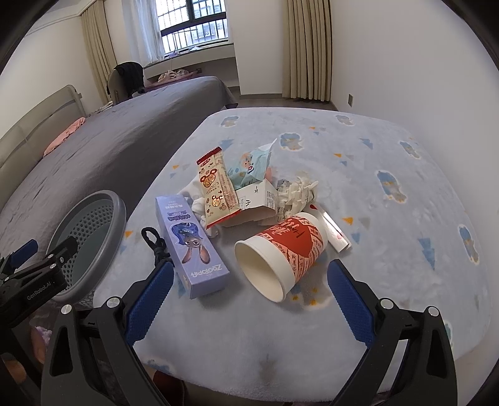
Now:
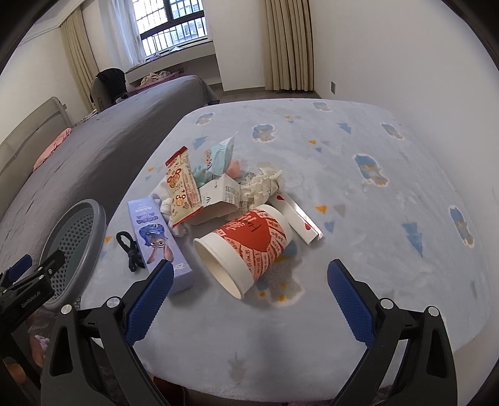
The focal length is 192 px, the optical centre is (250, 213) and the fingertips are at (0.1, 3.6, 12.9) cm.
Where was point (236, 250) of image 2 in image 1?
[284, 254]
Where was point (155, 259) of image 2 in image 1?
[190, 259]
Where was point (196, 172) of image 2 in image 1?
[232, 174]
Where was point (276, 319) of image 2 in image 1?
[307, 322]
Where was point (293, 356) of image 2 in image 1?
[321, 356]
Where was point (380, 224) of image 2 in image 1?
[399, 238]
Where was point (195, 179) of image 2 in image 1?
[231, 181]
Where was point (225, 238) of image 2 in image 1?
[273, 242]
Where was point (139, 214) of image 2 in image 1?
[170, 210]
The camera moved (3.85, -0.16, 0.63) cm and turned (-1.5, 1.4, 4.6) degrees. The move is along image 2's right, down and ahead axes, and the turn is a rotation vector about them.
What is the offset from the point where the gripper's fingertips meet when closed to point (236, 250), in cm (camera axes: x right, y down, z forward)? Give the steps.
Match in image 1: (284, 254)
Lens distortion: small
Corrected for the turn = (284, 254) rotated by (1.5, -1.4, -4.6) degrees = (282, 246)
Parallax in x = 282 − 236 = 46 px
Pixels from centre = 282 − 250 = 32 px
Depth = (focal length × move right − pixels from centre × move ahead) ÷ parallax = (192 × 3.85 − 32 × 0.63) ÷ 46 = (739.2 − 20.16) ÷ 46 = 719.04 ÷ 46 = 15.6 cm
Right of the camera = (x − centre x) × depth ÷ focal length = (236 − 250) × 15.6 ÷ 192 = -1.1 cm
Down from the camera = (y − centre y) × depth ÷ focal length = (250 − 213) × 15.6 ÷ 192 = 3.0 cm
Offset = (right, down, depth) − fingertips = (-1.1, 3.0, 15.6) − (0.1, 3.6, 12.9) = (-1.2, -0.6, 2.7) cm
Would closing now pinch that exact spot? no
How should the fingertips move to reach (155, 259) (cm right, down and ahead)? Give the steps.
Match in image 1: (190, 259)
Lens distortion: too large to triangulate
Depth by eye ≈ 18.2 cm
Right of the camera ≈ -10.2 cm
Down from the camera ≈ 5.0 cm
Offset = (right, down, depth) − fingertips = (-10.2, 5.0, 18.2) − (0.1, 3.6, 12.9) = (-10.3, 1.4, 5.3) cm
Would closing now pinch that exact spot? no
